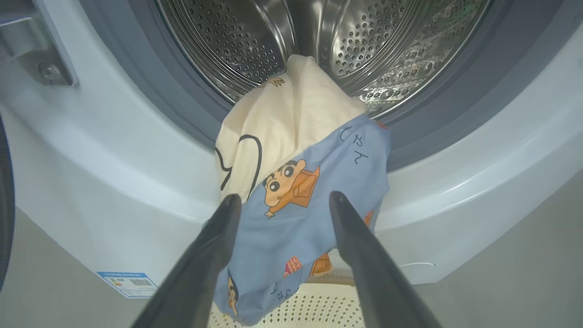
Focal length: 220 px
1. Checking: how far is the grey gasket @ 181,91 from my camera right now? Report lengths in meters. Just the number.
0.168
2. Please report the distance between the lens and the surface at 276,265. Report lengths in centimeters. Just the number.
17.3
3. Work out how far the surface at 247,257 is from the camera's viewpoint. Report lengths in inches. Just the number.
6.5
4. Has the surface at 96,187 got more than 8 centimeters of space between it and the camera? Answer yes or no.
yes
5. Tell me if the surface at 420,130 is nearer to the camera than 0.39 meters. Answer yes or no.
yes
